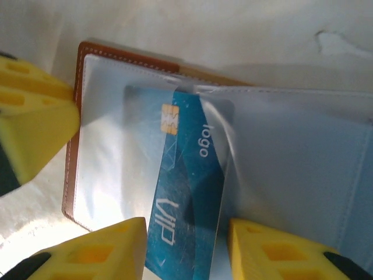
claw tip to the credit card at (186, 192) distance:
0.6 inches
